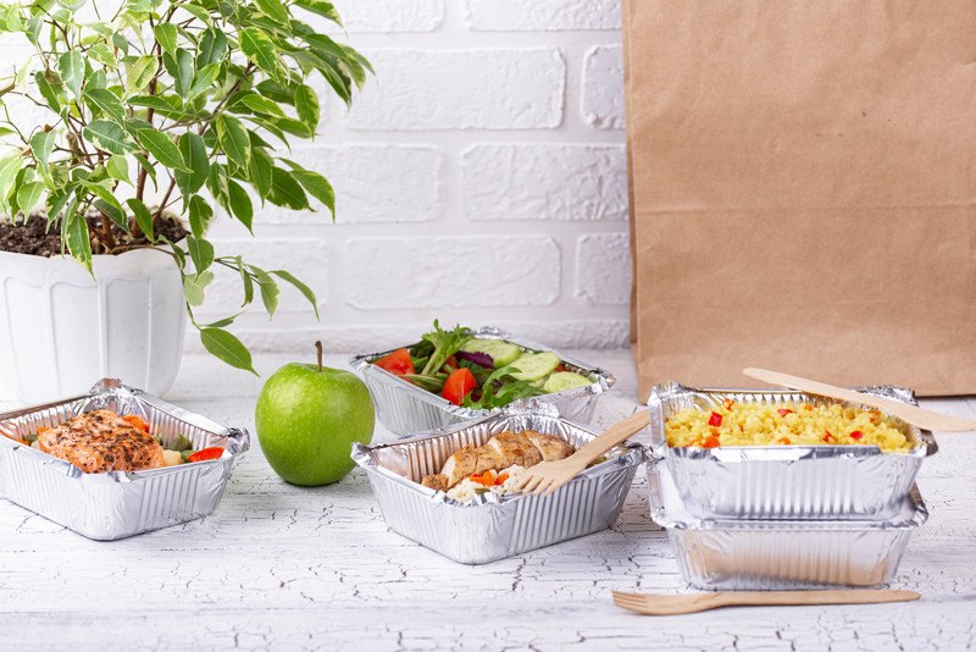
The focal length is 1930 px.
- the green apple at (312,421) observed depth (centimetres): 114.7
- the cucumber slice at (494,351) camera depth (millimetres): 1309
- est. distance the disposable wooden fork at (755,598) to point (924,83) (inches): 16.9
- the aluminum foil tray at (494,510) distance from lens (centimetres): 104.3
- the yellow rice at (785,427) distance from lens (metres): 1.050
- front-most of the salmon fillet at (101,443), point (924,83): salmon fillet at (101,443)
